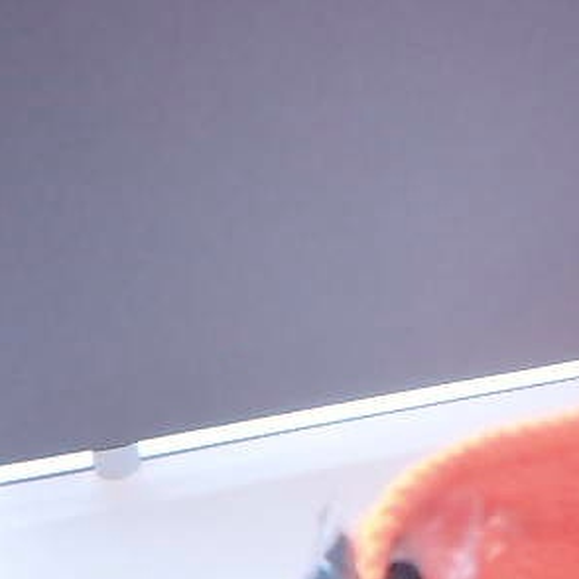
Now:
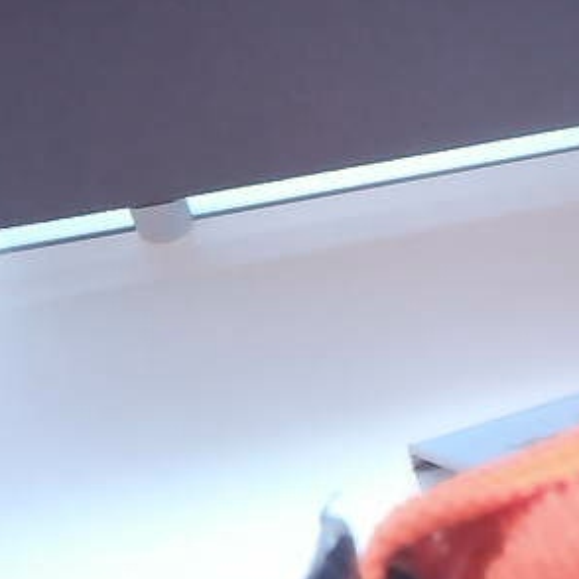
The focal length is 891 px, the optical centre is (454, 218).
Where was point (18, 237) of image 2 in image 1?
[0, 475]
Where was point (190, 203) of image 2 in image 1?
[140, 447]
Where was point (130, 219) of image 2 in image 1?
[92, 460]
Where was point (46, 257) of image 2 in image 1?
[18, 491]
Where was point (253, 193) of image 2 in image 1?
[192, 438]
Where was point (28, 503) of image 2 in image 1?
out of view
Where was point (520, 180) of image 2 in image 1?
[407, 427]
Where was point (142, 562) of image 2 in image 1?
out of view
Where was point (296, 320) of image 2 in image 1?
[218, 542]
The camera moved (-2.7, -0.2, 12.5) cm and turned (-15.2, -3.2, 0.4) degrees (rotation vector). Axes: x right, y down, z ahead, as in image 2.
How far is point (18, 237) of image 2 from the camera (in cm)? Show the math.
Same point in image 1: (0, 475)
Lens distortion: small
Without the rotation = (0, 475) rotated by (15.2, 3.2, -0.4) degrees = (78, 231)
Shift in x = 78 - 18 = 60 px
Pixels from centre = 78 - 454 = -376 px
Depth = (focal length · move right - pixels from centre · move ahead) / shift = (891 · (-2.7) - (-376) · 12.5) / 60 = (-2405.7 - (-4700)) / 60 = 2294.3 / 60 = 38.2 cm
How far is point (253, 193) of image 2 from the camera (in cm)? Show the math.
Same point in image 1: (192, 438)
Lens distortion: small
Without the rotation = (192, 438) rotated by (15.2, 3.2, -0.4) degrees = (253, 197)
Shift in y = 197 - 193 = 4 px, too small to triangulate
Depth by eye ≈ 40.2 cm
